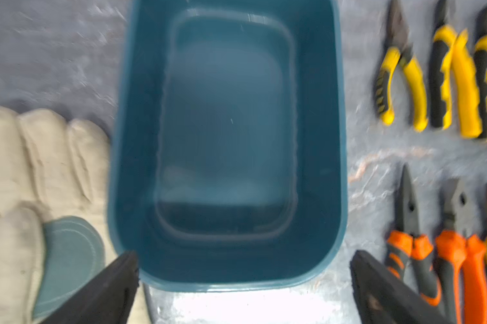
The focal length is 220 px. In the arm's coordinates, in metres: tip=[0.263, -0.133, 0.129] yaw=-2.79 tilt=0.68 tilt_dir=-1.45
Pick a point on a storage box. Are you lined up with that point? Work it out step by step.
Storage box: at (142, 118)
Spot straight below the gripper: (218, 221)
Gap right in the picture ≈ -0.066 m
Gap up in the picture ≈ 0.082 m
Picture right, in the arm's axes = (cos(yaw), sin(yaw)) = (cos(-2.79), sin(-2.79)) = (-0.939, -0.344)
Picture up, in the arm's axes = (-sin(yaw), cos(yaw)) = (0.344, -0.939)
Move = gap right × picture right + gap up × picture up = -0.066 × (-0.939, -0.344) + 0.082 × (0.344, -0.939) = (0.090, -0.054) m
Goal = tip + move = (0.263, -0.133) + (0.090, -0.054) = (0.353, -0.187) m
Length of the move = √(0.090² + (-0.054)²) = 0.105 m
Lined up (within 0.02 m)? 0.105 ≥ 0.02, so no
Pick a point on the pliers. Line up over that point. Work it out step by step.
Pliers: at (463, 84)
Spot straight below the gripper: (218, 221)
Gap right in the picture ≈ 0.292 m
Gap up in the picture ≈ 0.142 m
Picture right, in the arm's axes = (cos(yaw), sin(yaw)) = (cos(-2.79), sin(-2.79)) = (-0.939, -0.344)
Picture up, in the arm's axes = (-sin(yaw), cos(yaw)) = (0.344, -0.939)
Move = gap right × picture right + gap up × picture up = 0.292 × (-0.939, -0.344) + 0.142 × (0.344, -0.939) = (-0.225, -0.234) m
Goal = tip + move = (0.263, -0.133) + (-0.225, -0.234) = (0.038, -0.367) m
Length of the move = √((-0.225)² + (-0.234)²) = 0.325 m
Lined up to begin with (within 0.02 m)? 0.325 ≥ 0.02, so no
